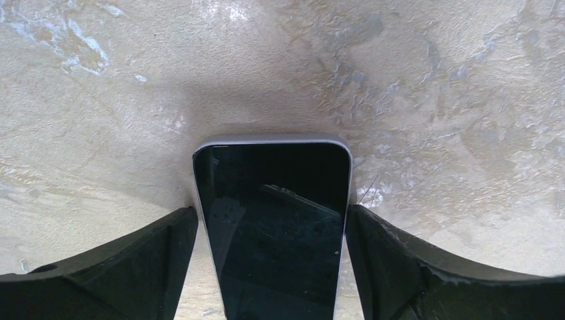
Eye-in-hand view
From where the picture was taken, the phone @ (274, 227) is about 0.15 meters away.
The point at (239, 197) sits 0.14 meters from the camera.
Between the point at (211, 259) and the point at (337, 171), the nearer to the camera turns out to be the point at (337, 171).
